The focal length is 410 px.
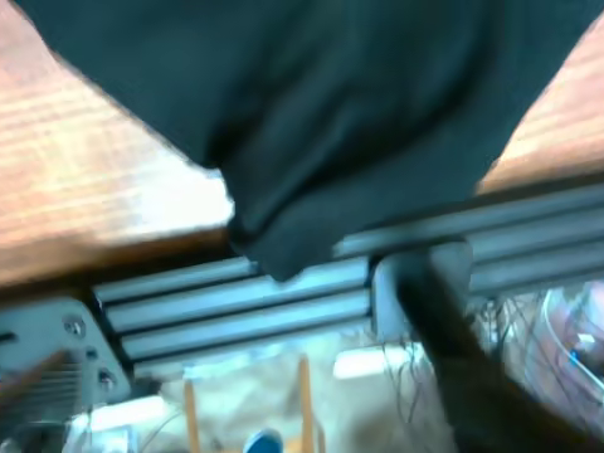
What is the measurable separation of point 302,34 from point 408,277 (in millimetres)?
116

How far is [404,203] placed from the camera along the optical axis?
0.624 feet

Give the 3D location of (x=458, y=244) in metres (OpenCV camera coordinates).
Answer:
(0.071, 0.008, 0.193)

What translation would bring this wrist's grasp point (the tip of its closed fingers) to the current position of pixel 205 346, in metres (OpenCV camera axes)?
(-0.041, 0.028, 0.114)

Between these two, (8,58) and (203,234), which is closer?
(8,58)

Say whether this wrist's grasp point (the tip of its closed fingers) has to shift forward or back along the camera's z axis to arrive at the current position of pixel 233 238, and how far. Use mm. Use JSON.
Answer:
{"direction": "forward", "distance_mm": 94}

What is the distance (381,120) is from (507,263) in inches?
3.82

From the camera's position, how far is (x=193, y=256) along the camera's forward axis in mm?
192

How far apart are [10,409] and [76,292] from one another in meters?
0.131

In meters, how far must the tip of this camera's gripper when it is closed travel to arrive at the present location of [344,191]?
0.102

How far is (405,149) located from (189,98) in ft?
0.309

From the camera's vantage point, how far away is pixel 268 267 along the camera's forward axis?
0.610 feet

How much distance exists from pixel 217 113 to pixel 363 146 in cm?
6.5

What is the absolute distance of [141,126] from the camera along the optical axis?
163 mm

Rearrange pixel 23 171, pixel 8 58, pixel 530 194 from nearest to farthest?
pixel 8 58, pixel 23 171, pixel 530 194

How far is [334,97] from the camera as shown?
170 mm

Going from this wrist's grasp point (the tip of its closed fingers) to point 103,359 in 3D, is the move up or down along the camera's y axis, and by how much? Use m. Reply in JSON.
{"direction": "down", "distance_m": 0.032}

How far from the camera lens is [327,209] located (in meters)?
0.179

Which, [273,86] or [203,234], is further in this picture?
[203,234]

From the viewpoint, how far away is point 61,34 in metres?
0.140

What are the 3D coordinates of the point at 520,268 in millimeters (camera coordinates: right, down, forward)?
(107, 21, 212)

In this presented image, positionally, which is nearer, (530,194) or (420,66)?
(420,66)

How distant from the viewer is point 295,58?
0.160 m

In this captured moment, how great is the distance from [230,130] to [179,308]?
88 millimetres

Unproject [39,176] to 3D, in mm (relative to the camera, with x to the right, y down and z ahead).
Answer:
(-113, -22, 166)

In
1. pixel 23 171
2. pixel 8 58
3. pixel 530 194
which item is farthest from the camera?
pixel 530 194

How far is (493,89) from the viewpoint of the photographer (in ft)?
0.579
